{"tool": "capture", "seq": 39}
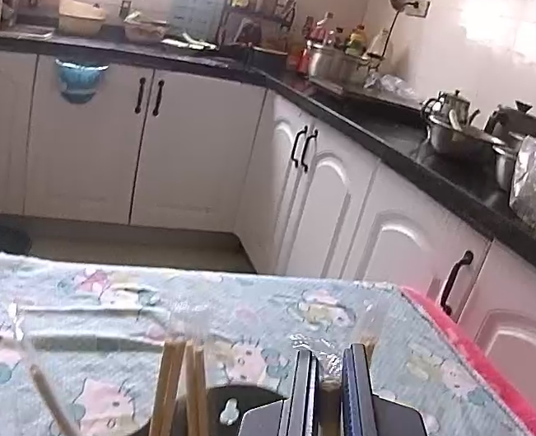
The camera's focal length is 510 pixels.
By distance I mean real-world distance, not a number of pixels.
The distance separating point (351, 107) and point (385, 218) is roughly 0.46 m.
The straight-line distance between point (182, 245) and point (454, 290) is 1.30 m.
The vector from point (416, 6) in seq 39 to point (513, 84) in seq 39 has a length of 0.71 m.
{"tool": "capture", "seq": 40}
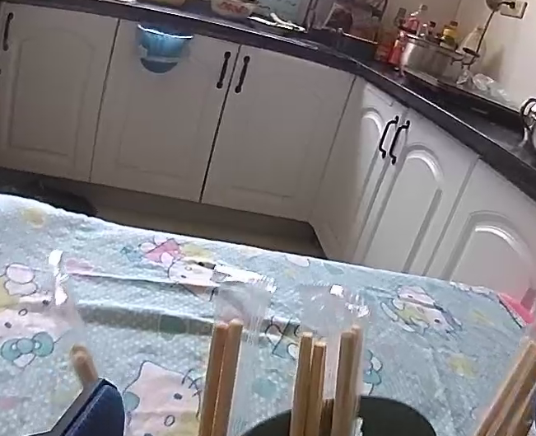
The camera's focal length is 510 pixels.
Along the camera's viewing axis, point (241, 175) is 1.82 m out.
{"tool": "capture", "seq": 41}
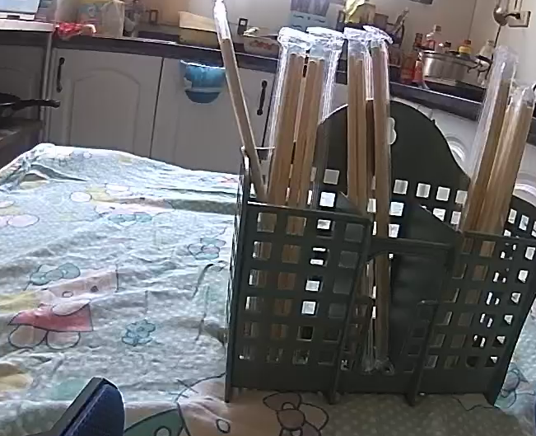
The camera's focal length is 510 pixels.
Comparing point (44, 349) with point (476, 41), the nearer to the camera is point (44, 349).
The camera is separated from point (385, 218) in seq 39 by 1.06 m.
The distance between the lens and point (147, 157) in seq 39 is 1.79 m.
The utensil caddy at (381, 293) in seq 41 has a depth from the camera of 0.26 m.
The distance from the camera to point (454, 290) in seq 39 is 0.83 m.
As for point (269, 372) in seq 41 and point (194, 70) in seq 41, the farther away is point (194, 70) in seq 41.
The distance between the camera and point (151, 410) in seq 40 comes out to 0.35 m.
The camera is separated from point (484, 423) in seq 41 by 0.26 m.
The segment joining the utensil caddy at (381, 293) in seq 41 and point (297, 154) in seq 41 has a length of 0.09 m.
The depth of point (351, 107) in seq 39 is 1.40 m.
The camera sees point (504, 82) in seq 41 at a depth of 0.30 m.
